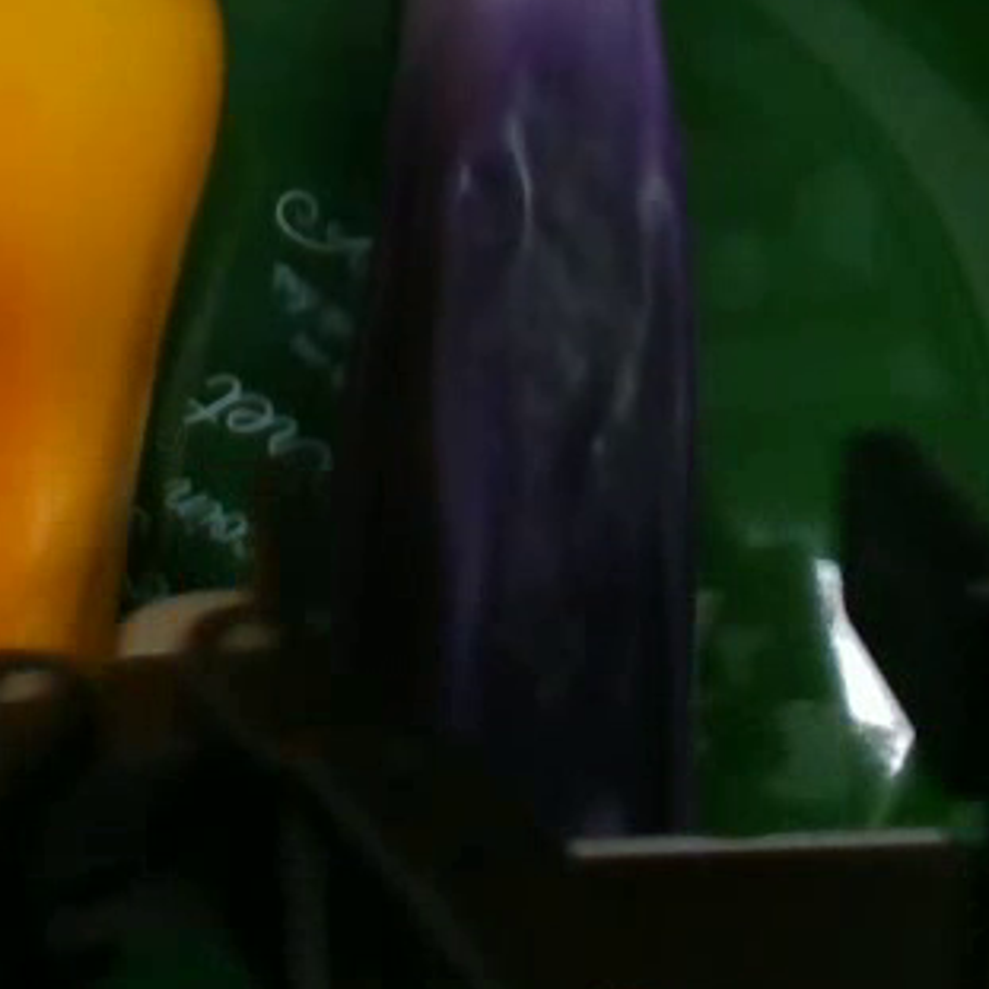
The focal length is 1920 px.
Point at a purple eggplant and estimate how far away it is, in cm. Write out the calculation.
Location: (516, 602)
Edge pixels: (383, 213), (682, 213)
Size in the image = 682 − 383 = 299 px
True size ≈ 3.2 cm
Distance from the camera = focal length × true size / size in the image = 1920 × 3.2 / 299 = 20.5 cm
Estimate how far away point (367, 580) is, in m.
0.203
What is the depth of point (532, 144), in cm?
20.3
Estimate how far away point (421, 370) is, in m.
0.203
